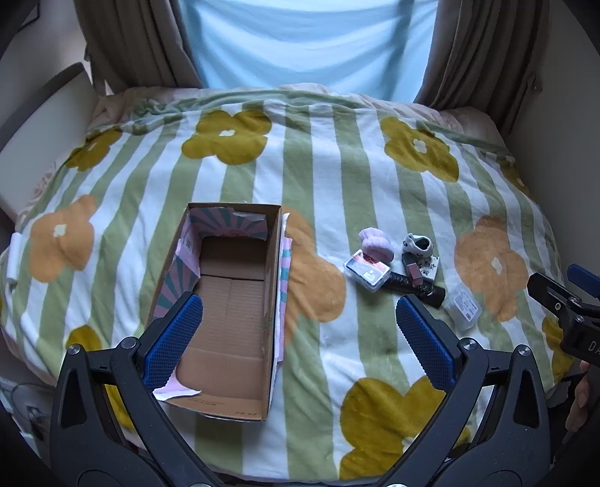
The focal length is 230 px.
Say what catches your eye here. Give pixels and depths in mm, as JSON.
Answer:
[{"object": "flower-print blanket", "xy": [337, 180], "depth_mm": 525}, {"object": "open cardboard box", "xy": [228, 299], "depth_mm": 376}]

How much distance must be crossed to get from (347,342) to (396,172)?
1.333 ft

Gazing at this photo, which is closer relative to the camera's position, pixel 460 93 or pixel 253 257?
pixel 253 257

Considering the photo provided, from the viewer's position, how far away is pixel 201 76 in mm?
797

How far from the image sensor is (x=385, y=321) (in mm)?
370

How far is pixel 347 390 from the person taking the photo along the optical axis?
28.8 centimetres

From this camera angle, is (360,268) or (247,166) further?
(247,166)

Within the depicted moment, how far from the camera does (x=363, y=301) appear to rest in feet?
1.29

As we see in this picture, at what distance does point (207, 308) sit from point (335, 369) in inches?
9.33

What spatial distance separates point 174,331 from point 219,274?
1.096ft

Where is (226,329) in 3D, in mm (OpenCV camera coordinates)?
(-123, 165, 345)

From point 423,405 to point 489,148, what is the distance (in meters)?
0.94

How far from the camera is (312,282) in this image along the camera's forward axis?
16.02 inches

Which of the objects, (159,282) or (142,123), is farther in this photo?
(142,123)

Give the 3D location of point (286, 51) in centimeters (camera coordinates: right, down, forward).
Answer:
(-6.2, -79.1, 80.0)

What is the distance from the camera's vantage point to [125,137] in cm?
60.2

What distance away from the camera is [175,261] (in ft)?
1.04

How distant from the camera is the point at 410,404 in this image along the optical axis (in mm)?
252
